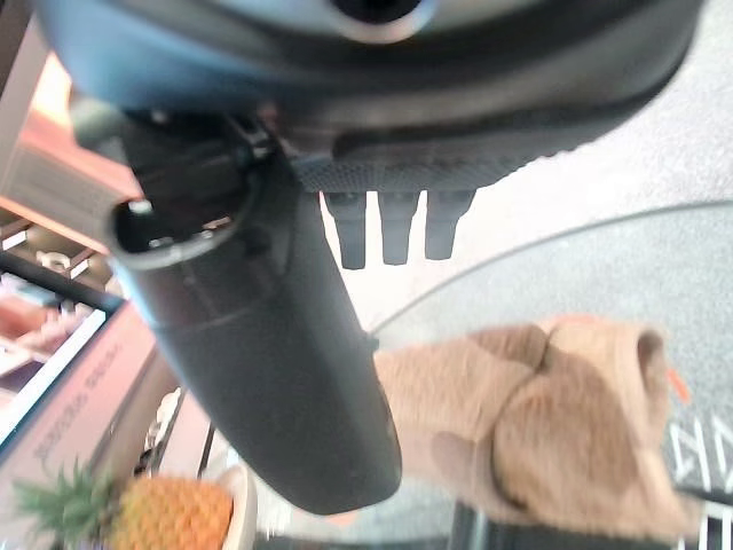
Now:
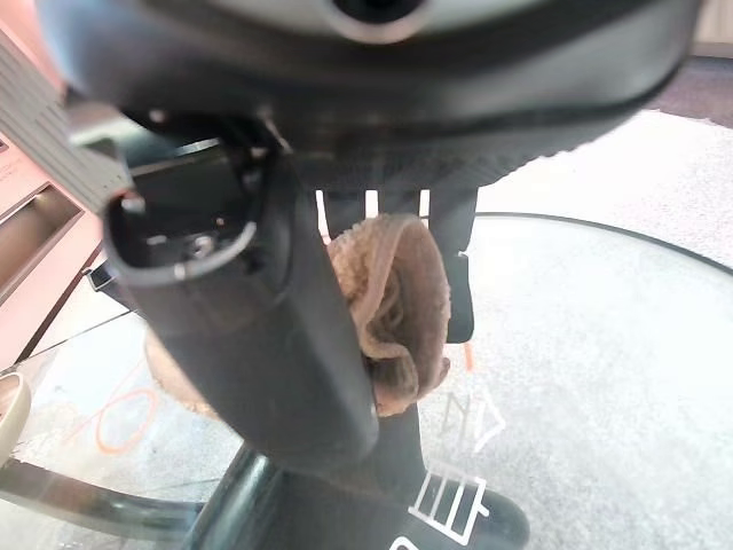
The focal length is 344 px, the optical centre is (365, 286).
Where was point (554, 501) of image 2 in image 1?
out of view
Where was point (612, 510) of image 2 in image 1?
out of view
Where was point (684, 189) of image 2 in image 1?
out of view
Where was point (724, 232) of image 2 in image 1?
out of view
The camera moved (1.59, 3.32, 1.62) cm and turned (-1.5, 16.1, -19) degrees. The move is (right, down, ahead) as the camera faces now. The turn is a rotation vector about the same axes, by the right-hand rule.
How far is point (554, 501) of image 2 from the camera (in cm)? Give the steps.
Same point in image 1: out of view, so can't triangulate
Depth ≈ 41.3 cm
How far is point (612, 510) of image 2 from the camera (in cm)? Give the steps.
Same point in image 1: out of view, so can't triangulate
Depth ≈ 38.5 cm
